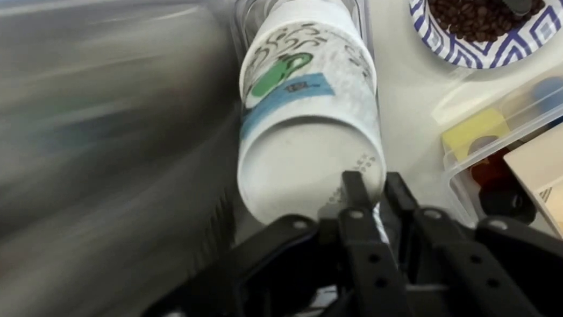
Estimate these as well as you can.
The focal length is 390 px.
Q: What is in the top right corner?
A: A patterned plate or bowl of coffee beans
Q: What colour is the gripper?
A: Black
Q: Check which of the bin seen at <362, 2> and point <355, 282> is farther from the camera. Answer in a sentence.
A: That would be the bin seen at <362, 2>.
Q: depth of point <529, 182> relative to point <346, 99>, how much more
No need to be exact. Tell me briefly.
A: Close to 7 in.
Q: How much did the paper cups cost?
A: Can't tell from the photo
